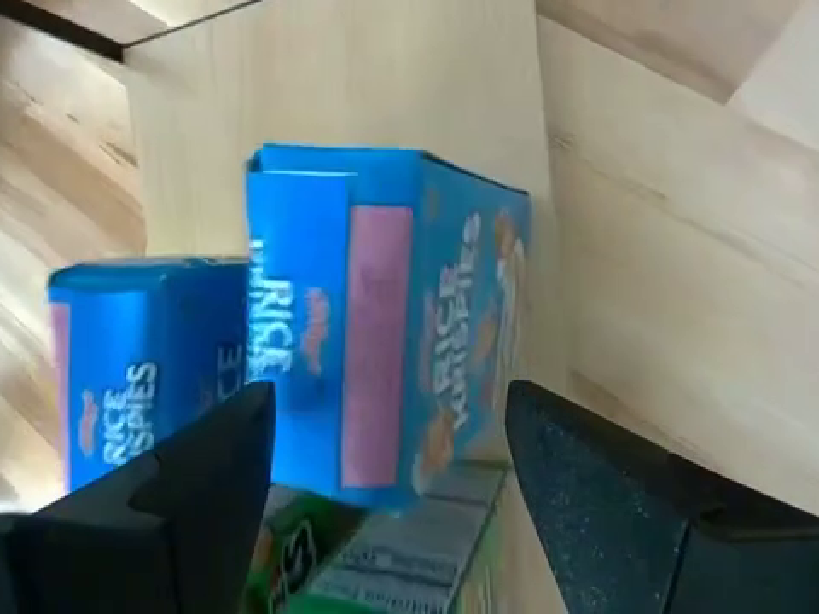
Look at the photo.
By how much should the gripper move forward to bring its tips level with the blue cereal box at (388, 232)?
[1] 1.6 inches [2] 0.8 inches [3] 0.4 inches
[3] 0.4 inches
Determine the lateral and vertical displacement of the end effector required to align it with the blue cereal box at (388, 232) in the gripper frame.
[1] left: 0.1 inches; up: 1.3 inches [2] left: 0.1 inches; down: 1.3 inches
[1] left: 0.1 inches; up: 1.3 inches
